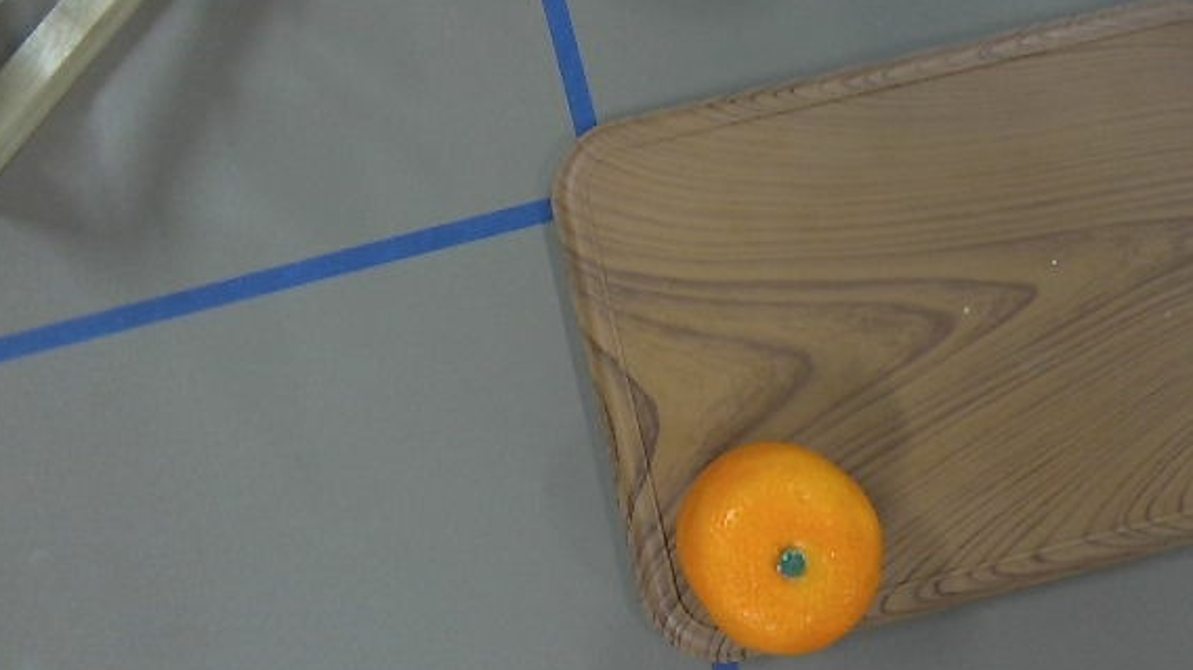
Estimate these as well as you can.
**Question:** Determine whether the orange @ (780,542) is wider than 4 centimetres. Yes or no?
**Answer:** yes

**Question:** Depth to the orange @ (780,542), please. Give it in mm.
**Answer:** Looks like 335 millimetres.

